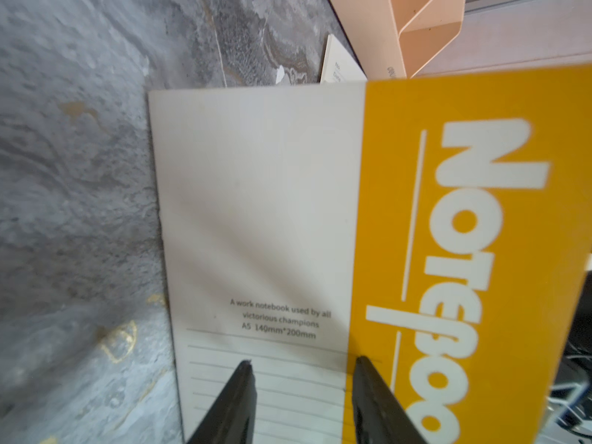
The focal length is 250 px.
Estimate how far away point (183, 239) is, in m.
0.098
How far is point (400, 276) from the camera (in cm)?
7.9
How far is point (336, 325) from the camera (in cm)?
8.9
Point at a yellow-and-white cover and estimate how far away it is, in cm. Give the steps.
Pixel: (381, 218)
Endpoints: (167, 278), (590, 251)
Apparent size = √((590 − 167)² + (278 − 251)²) = 424 px
Physical size ≈ 13.8 cm
Distance from the camera = focal length × physical size / apparent size = 250 × 13.8 / 424 = 8.1 cm
